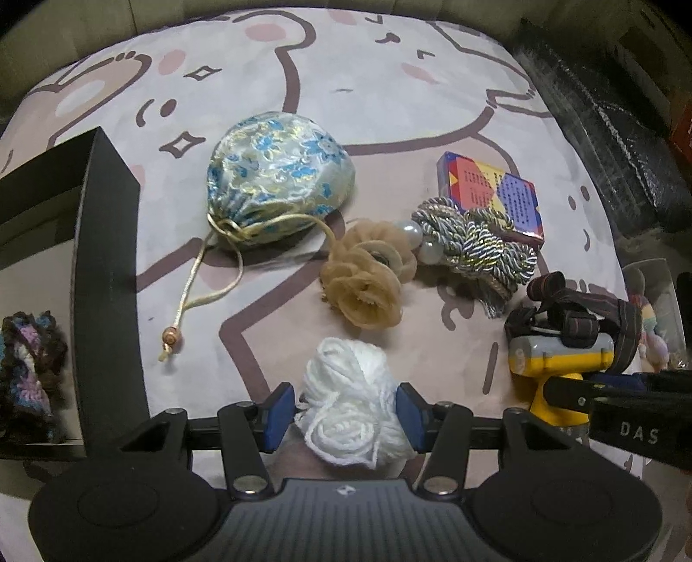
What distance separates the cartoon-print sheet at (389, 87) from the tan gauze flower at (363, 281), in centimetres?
20.0 cm

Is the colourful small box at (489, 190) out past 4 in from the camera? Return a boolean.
true

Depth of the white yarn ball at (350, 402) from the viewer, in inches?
4.8 in

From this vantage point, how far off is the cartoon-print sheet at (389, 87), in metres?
0.236 m

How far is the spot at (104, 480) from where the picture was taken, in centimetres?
4.6 cm

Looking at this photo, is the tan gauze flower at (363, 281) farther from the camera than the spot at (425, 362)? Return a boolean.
false

